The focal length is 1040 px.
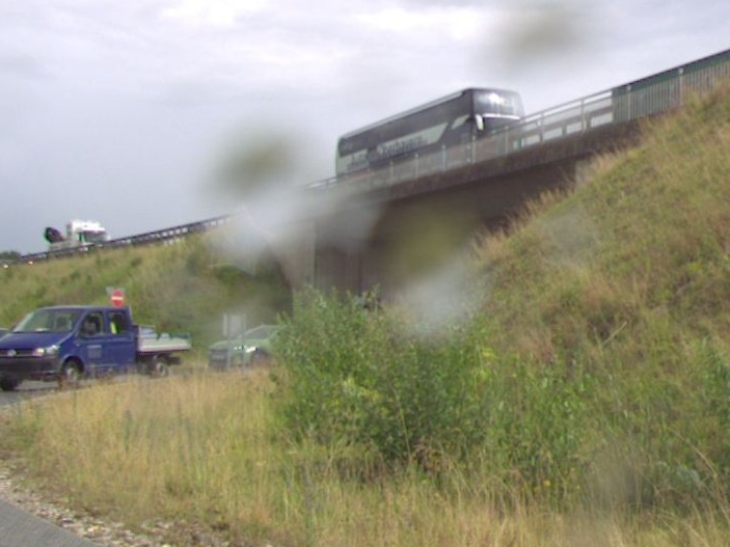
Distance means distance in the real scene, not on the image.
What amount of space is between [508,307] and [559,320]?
8.30ft

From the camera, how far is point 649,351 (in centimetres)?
1094

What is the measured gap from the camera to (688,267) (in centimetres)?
1235

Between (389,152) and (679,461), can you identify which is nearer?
(679,461)

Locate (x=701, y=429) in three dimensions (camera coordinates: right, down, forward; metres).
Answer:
(2.98, 1.34, 8.83)

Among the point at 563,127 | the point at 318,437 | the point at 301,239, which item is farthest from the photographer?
the point at 301,239

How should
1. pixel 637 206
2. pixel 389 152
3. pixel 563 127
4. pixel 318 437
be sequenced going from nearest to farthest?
pixel 318 437 → pixel 637 206 → pixel 563 127 → pixel 389 152

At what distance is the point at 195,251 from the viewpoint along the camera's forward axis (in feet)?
180

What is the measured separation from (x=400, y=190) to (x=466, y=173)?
17.2 feet

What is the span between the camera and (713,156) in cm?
1663

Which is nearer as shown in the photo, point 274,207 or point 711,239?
point 711,239

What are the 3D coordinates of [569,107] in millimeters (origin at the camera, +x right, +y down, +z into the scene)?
(5929, -4667, 29479)

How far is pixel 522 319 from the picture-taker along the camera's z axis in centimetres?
1467

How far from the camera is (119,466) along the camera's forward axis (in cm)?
940

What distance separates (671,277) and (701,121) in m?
7.95

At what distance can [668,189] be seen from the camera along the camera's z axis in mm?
16600

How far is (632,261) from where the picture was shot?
14.0 metres

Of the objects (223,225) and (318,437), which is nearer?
(318,437)

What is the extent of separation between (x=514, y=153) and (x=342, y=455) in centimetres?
2459

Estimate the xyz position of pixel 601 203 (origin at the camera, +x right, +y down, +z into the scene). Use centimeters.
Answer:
(422, -120, 1799)

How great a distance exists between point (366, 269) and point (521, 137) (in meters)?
18.5

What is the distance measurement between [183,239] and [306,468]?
5638 centimetres

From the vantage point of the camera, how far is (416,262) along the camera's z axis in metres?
50.9
